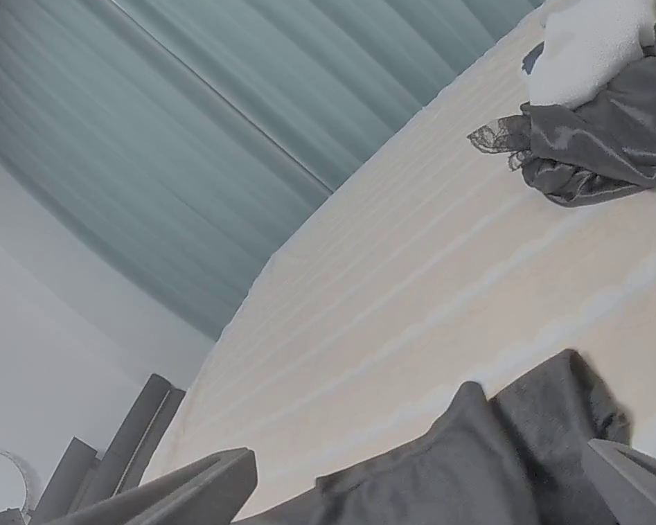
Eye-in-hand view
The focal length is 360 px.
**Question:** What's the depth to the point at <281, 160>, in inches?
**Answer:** It's about 65 in away.

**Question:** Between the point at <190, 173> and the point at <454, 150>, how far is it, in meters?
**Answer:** About 1.63 m apart.

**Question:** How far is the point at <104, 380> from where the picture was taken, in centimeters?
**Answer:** That's 218 cm.

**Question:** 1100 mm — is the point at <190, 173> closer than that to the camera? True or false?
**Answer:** False

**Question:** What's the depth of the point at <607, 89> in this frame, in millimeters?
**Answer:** The point at <607, 89> sits about 187 mm away.

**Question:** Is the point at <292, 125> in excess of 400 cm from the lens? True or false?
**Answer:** False

